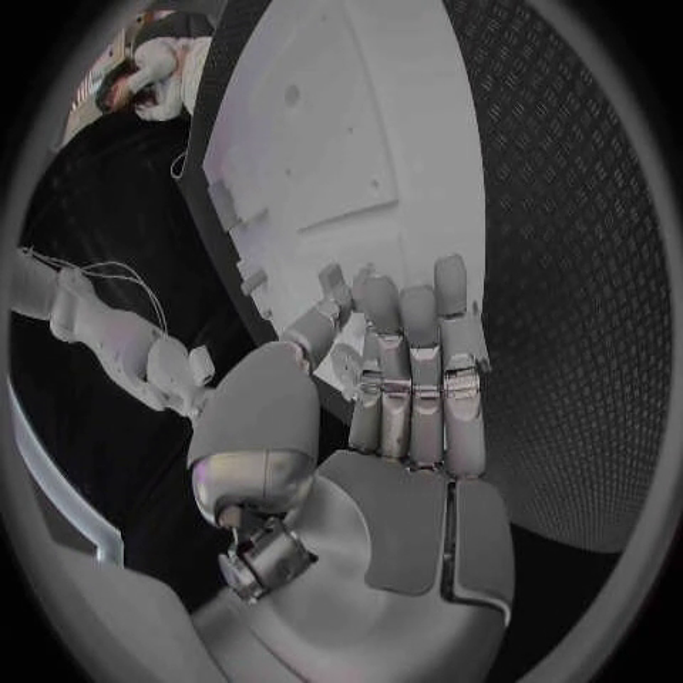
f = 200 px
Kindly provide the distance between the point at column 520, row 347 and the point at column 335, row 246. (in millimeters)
Best guess: 147 millimeters.
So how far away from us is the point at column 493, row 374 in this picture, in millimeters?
About 123 millimeters.
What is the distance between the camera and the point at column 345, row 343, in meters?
About 0.231 meters.
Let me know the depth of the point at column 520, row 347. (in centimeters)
Close to 9.7 centimeters.
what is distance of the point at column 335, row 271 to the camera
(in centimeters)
The point at column 335, row 271 sits about 15.3 centimeters away.
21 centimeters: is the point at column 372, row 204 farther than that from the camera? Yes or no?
No
